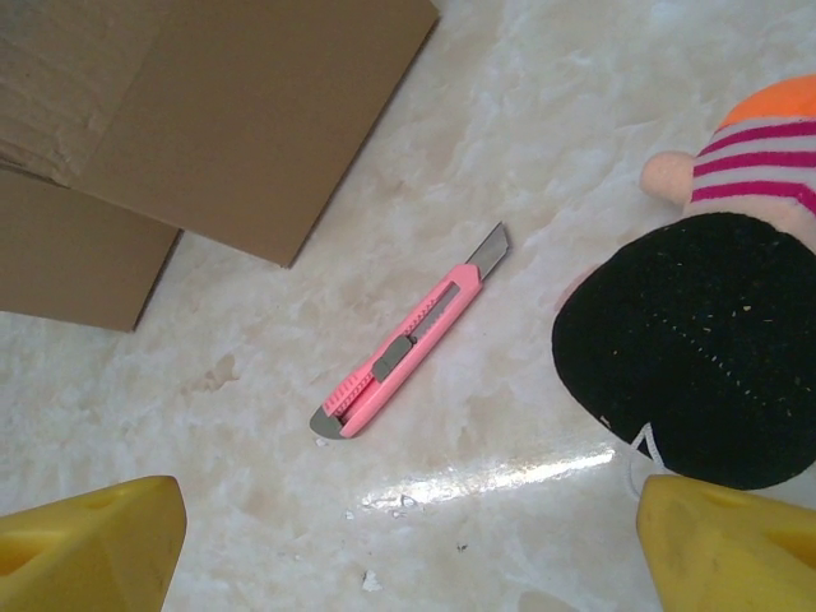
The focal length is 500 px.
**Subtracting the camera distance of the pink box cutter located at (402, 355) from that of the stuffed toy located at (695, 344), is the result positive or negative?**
negative

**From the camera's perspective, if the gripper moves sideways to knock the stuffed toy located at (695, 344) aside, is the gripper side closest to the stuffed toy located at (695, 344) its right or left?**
right

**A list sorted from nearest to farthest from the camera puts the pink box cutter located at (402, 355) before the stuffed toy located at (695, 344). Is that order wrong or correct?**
wrong

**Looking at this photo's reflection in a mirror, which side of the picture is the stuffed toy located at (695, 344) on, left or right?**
left

